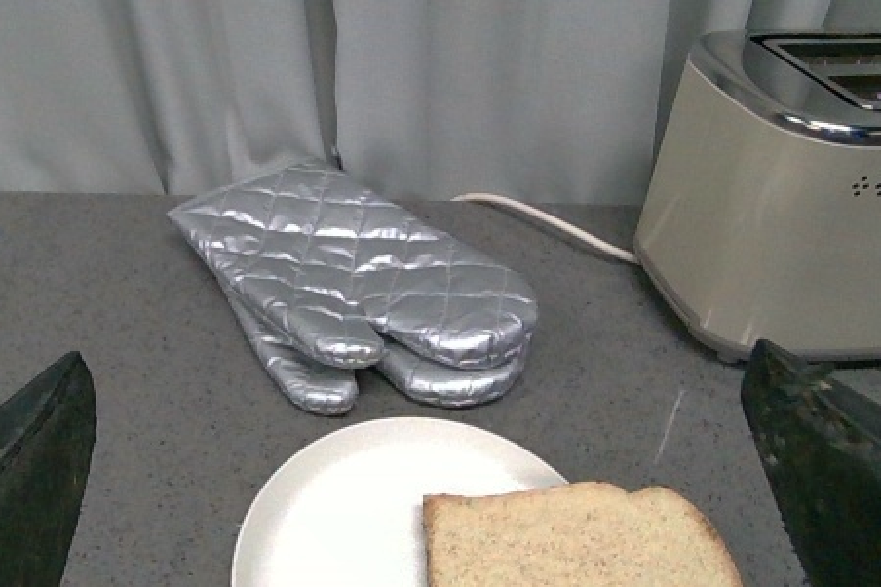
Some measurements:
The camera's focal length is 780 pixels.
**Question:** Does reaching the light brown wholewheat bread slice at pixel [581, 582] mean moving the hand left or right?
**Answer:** right

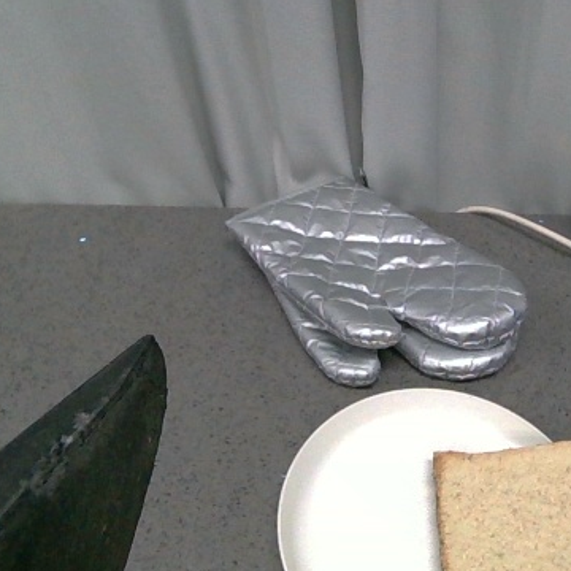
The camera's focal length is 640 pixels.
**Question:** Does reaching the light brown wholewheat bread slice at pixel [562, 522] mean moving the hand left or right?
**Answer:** right

